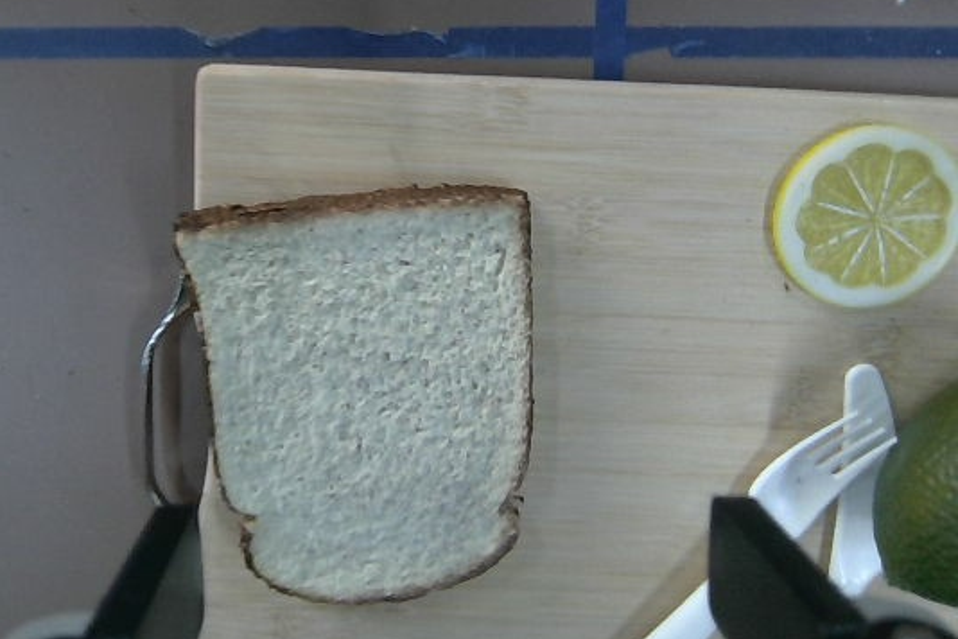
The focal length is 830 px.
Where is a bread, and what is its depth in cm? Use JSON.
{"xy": [366, 316], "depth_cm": 23.5}
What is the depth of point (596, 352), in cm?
25.9
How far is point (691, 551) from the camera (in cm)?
27.0
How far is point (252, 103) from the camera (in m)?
0.248
